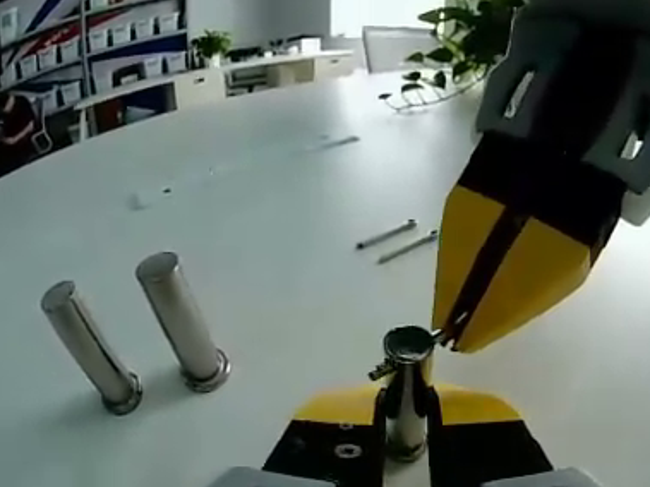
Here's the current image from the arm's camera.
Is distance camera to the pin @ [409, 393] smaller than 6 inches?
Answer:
yes
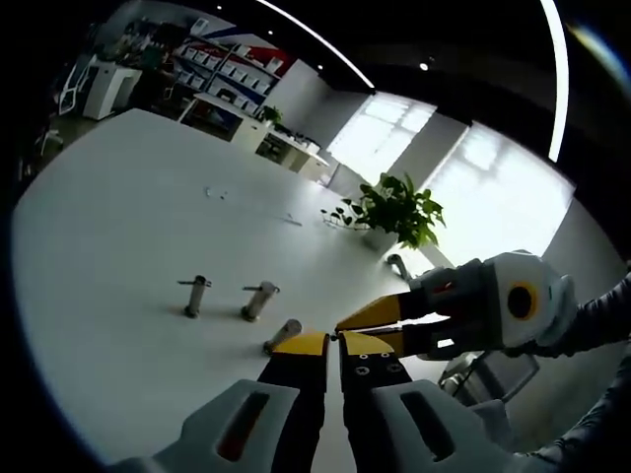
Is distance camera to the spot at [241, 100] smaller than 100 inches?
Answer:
no
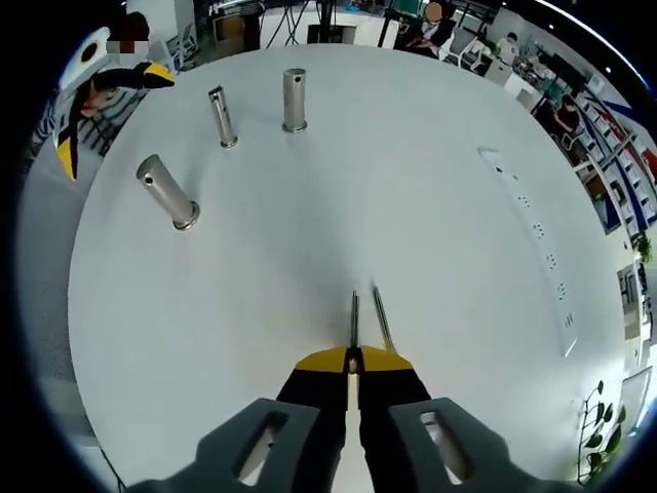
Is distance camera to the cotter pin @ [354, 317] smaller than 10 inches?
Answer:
yes
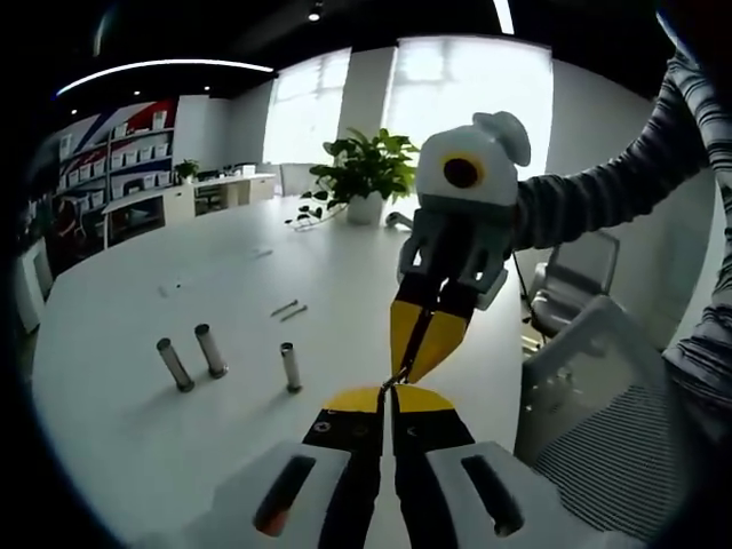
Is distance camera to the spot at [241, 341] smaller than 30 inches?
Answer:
yes
